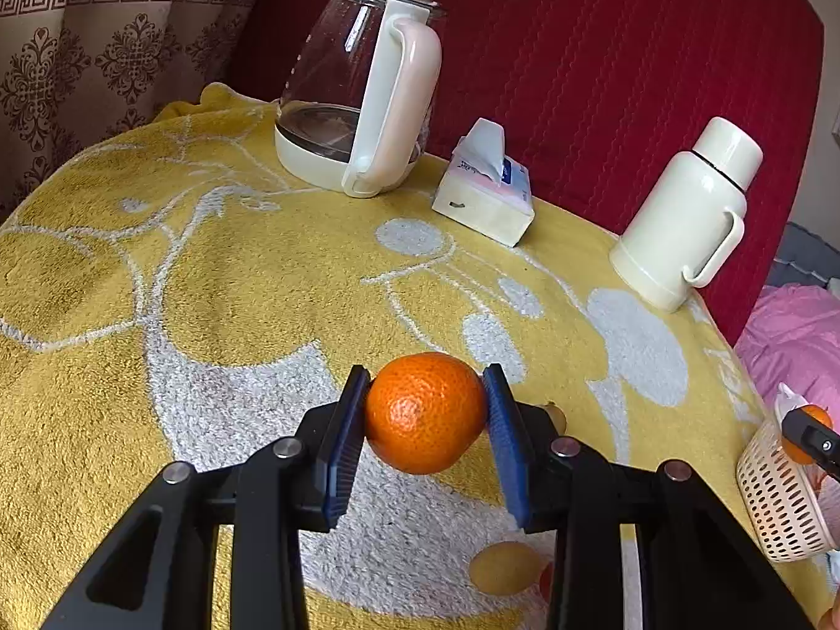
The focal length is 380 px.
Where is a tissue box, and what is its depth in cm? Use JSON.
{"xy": [485, 191], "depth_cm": 34.3}
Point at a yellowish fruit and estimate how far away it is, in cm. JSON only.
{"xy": [504, 565], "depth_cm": 11.7}
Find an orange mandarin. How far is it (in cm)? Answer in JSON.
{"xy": [424, 411], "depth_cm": 9.9}
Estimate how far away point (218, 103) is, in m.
0.318
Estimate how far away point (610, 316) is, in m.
0.333
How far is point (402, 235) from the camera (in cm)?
30.5
